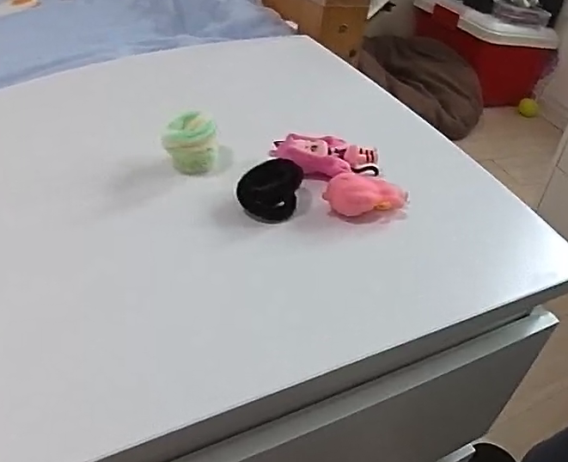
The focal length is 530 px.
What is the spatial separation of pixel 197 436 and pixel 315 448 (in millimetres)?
83

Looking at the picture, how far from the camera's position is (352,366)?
0.215 m

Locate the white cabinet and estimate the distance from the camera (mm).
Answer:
(174, 318), 227 mm

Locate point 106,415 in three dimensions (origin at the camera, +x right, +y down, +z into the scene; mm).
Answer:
(-71, 66, 188)

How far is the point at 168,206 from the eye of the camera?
29.0 centimetres

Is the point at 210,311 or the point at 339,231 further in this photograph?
the point at 339,231

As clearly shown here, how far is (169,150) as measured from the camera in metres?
0.305

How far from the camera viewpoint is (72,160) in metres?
0.328

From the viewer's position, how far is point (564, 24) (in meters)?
1.504

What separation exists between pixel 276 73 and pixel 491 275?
0.271m

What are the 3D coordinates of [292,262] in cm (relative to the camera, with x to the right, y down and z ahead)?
(0.4, 1.5, 25.9)

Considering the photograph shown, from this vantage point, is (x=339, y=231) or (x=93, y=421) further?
(x=339, y=231)

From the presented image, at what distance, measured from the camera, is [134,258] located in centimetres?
25.7

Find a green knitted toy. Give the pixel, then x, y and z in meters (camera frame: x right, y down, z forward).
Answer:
[190,141], at (-0.054, -0.052, 0.296)

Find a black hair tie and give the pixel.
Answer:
(269, 190)

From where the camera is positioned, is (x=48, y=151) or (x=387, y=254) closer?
(x=387, y=254)

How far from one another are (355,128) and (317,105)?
43 millimetres

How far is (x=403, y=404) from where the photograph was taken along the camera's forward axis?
10.55 inches

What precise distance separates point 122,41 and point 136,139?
459 mm

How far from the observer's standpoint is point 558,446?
415 mm
